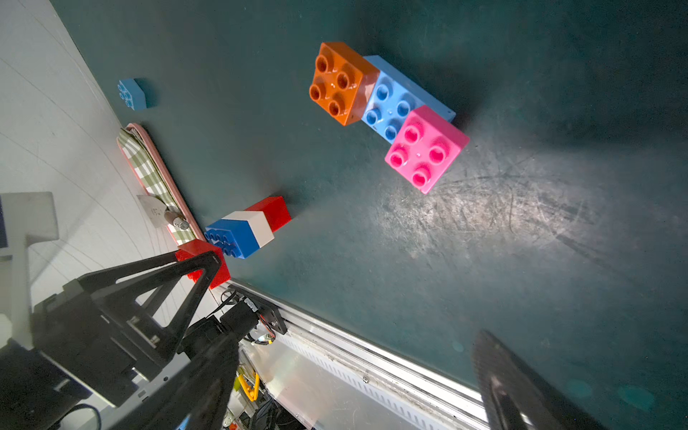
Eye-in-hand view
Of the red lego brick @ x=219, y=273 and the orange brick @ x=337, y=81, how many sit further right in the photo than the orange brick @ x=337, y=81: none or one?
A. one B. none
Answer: B
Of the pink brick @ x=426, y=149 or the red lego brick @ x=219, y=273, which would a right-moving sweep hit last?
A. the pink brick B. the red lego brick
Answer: A
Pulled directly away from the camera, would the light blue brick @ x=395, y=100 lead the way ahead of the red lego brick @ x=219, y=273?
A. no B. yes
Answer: A
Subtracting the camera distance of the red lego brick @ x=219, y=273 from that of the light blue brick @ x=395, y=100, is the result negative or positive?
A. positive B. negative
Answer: B
